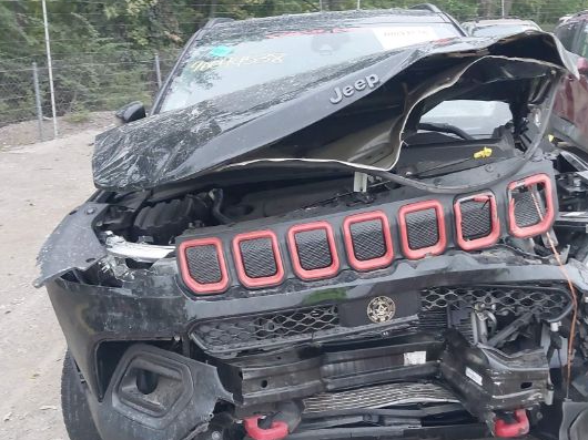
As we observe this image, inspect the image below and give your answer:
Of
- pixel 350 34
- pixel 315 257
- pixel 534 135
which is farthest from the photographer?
pixel 350 34

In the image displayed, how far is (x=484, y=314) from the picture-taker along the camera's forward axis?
7.97ft

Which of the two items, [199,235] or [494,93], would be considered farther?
[494,93]

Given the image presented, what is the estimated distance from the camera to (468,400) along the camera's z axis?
2.44 meters

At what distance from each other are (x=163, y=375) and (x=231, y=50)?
8.26 feet

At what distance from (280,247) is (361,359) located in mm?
530

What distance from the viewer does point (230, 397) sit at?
237 centimetres

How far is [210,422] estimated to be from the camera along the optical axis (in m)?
2.54

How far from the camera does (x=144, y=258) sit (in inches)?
98.1

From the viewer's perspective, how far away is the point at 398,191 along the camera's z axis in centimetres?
238

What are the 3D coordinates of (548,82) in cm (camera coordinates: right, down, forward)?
(97, -52, 265)

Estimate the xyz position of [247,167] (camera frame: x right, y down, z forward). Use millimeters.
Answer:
(-148, -170, 2372)

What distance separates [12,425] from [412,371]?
2196 millimetres

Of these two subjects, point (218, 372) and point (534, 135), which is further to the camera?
point (534, 135)

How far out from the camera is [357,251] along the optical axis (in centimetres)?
228

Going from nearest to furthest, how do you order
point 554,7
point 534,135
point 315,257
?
point 315,257 < point 534,135 < point 554,7

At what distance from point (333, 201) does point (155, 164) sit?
0.61 m

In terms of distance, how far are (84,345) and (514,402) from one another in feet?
4.86

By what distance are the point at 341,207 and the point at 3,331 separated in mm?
3279

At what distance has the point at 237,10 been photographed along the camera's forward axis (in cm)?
2041

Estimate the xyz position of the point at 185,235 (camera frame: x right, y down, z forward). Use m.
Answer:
(-0.35, 0.05, 2.37)

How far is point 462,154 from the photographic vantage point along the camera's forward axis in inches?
113

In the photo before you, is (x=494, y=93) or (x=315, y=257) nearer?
(x=315, y=257)
